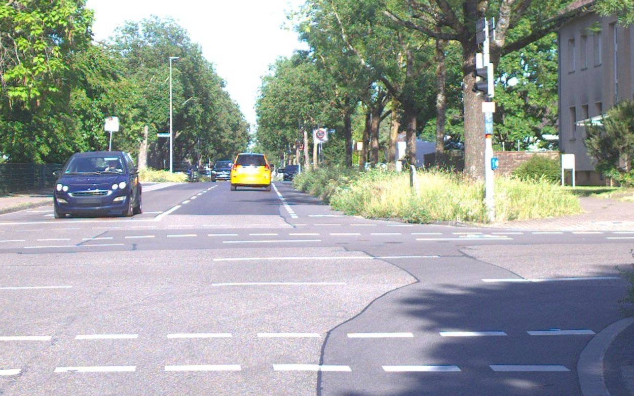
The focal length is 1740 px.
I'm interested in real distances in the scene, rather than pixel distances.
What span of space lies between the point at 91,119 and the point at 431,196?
34213 mm

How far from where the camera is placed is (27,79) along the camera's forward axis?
5296 centimetres

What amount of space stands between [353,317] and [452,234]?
13.8 meters

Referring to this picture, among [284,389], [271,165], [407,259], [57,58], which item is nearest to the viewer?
[284,389]

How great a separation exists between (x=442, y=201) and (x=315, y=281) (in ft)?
49.3

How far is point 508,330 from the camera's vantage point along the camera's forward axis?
1387cm

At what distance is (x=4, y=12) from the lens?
171ft

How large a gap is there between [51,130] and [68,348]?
5587cm

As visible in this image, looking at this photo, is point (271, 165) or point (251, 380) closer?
point (251, 380)

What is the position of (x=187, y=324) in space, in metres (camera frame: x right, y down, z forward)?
(-1.06, 1.03, 14.23)

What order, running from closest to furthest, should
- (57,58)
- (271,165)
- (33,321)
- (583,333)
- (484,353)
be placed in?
(484,353) → (583,333) → (33,321) → (57,58) → (271,165)

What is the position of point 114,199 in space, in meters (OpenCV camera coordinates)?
(-4.33, 0.03, 37.12)

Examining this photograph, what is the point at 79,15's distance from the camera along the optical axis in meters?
52.7

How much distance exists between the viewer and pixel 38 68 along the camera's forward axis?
52.8 m

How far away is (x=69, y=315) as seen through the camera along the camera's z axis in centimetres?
1532

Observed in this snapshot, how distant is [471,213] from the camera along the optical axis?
33.2 m

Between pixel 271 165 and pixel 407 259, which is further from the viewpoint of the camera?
pixel 271 165

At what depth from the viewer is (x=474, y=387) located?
10842 millimetres

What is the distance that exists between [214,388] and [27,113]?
54630mm

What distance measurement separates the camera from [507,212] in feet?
108

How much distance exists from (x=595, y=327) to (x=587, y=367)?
223 centimetres

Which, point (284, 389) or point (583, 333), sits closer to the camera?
point (284, 389)

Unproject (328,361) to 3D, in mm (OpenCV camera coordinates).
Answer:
(78, 1116, 11958)
